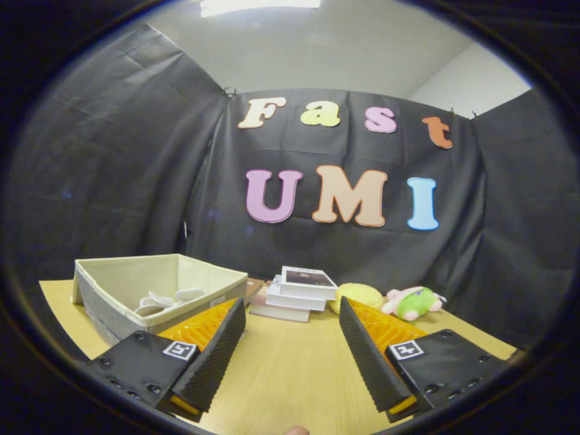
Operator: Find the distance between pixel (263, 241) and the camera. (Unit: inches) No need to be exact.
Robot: 39
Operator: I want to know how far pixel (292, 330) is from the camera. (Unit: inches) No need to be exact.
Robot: 17
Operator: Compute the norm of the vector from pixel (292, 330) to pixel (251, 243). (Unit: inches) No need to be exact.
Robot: 24
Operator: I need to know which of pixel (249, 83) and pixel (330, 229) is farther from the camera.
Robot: pixel (249, 83)
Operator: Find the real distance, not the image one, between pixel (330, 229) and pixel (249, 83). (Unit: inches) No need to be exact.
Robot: 53
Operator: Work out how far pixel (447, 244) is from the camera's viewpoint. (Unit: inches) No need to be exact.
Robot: 31
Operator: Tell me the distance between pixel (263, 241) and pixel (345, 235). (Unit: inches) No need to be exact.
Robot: 16
